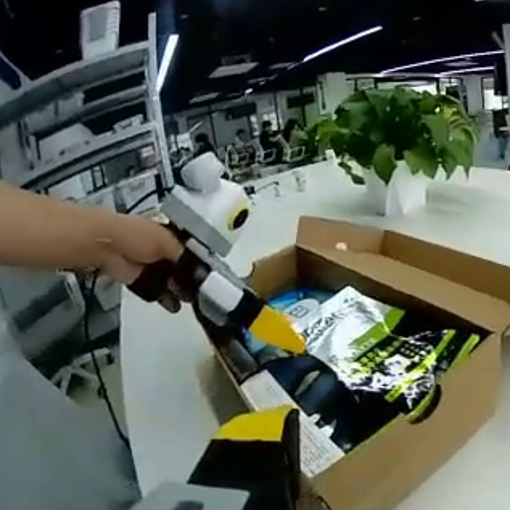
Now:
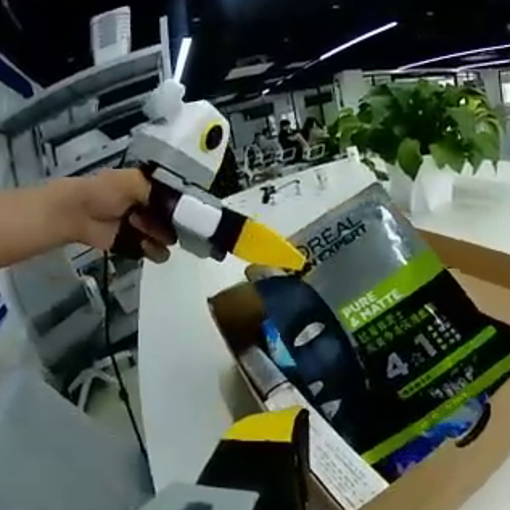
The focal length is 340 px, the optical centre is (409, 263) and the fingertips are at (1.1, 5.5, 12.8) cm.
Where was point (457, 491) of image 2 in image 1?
[416, 469]
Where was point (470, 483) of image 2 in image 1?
[429, 463]
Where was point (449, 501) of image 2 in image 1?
[409, 479]
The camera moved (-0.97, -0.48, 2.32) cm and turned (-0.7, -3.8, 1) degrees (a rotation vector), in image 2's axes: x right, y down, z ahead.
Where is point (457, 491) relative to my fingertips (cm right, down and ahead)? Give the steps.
In image 1: (416, 469)
Lens distortion: too large to triangulate
Estimated depth: about 16.6 cm
Right of the camera: about 2.8 cm
Down from the camera: about 13.5 cm
Offset = (right, down, depth) - fingertips = (2.8, 13.5, 16.6) - (1.1, 5.5, 12.8) = (1.7, 8.0, 3.8) cm
Is that point where the fingertips would close? no
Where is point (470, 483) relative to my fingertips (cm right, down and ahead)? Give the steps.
In image 1: (429, 463)
Lens distortion: too large to triangulate
Estimated depth: about 17.6 cm
Right of the camera: about 3.8 cm
Down from the camera: about 13.7 cm
Offset = (right, down, depth) - fingertips = (3.8, 13.7, 17.6) - (1.1, 5.5, 12.8) = (2.7, 8.2, 4.8) cm
Is that point where the fingertips would close? no
